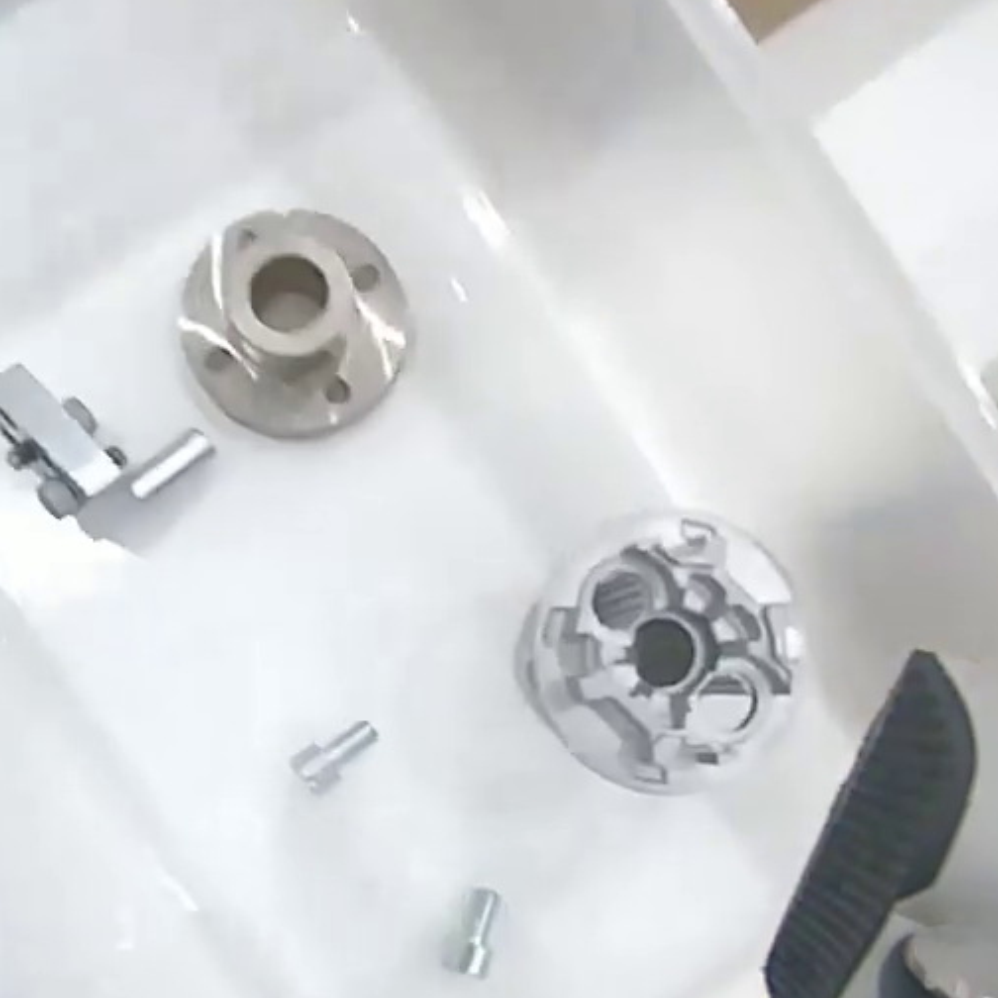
true width of the round flange	2.3 inches.
the toothed round hub at pixel (x=666, y=672) → the pin at pixel (x=177, y=466) length	4.9 inches.
